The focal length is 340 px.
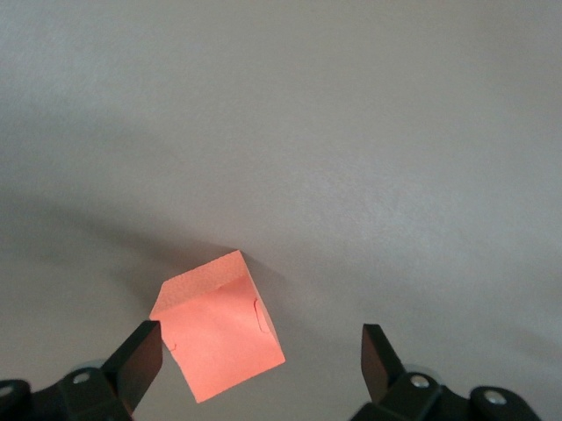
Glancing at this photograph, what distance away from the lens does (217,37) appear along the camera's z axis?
0.739ft

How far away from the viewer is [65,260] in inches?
8.89

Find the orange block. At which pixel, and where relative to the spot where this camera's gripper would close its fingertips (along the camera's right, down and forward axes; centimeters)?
(219, 329), offset (-2.6, 0.3, 2.9)

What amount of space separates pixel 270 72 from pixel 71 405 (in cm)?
21.3

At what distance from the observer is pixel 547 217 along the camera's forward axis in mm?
297

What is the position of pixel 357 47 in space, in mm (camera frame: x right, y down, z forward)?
(53, -120, 244)

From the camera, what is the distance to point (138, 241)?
23.3 cm

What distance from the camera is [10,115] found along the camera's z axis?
0.685ft

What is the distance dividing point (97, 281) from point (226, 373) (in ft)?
0.362

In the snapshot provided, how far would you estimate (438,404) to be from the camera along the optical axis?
0.098 metres

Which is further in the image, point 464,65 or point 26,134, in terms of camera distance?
point 464,65

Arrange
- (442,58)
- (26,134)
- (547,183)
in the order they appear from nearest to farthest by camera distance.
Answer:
(26,134)
(442,58)
(547,183)

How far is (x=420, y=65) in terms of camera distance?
0.837 feet

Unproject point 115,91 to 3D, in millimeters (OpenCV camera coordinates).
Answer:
(-109, -79, 218)

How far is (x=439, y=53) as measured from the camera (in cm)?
25.7

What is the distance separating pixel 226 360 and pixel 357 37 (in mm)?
234

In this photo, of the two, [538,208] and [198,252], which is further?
[538,208]

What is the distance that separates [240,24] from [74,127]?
12.8 centimetres
